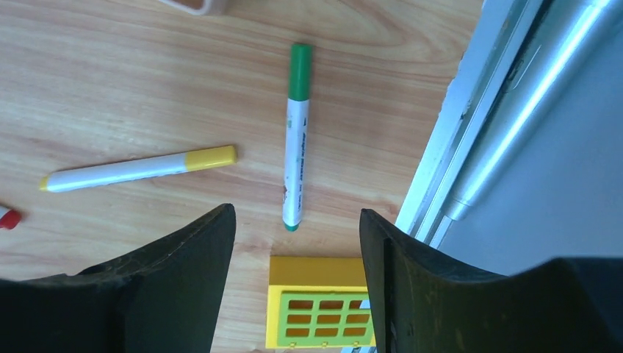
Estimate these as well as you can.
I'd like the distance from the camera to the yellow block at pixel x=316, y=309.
Depth: 22.5 cm.
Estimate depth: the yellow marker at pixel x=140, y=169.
19.6 cm.
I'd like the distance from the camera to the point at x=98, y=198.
Roughly 21.1 cm.
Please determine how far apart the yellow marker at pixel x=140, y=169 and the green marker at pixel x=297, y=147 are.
About 9.9 cm.
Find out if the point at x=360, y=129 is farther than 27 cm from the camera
no
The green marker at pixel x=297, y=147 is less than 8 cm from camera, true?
no
